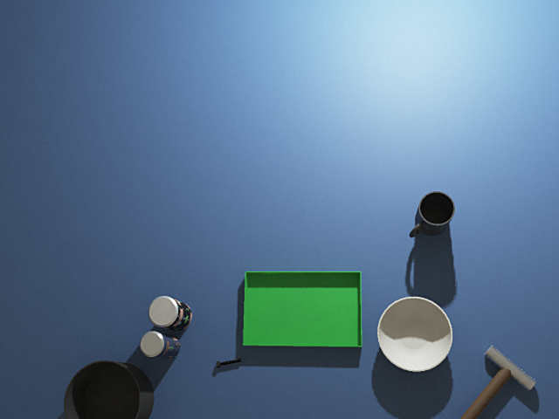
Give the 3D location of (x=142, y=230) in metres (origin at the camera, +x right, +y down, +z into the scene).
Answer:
(-0.328, 0.051, 1.539)

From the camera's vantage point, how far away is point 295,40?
161.5 cm

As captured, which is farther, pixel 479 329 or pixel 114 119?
pixel 114 119

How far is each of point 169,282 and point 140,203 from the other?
0.689ft

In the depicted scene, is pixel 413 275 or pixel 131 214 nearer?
pixel 413 275

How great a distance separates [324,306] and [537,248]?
1.595 ft

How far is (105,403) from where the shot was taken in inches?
56.76

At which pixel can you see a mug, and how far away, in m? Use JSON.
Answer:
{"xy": [434, 213], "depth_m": 1.456}

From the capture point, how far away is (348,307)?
142.8cm

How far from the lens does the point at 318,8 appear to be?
1630 millimetres

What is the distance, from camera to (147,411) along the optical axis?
4.572 ft

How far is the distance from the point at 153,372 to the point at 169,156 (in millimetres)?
515

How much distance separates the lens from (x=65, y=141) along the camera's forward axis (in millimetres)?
1625

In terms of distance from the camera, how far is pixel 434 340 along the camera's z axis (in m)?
1.382

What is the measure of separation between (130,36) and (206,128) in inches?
13.49

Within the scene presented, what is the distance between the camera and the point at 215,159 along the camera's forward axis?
1.561 m

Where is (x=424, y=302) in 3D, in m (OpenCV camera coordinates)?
(0.310, 0.200, 1.377)

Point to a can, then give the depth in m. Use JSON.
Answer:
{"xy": [160, 345], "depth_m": 1.328}
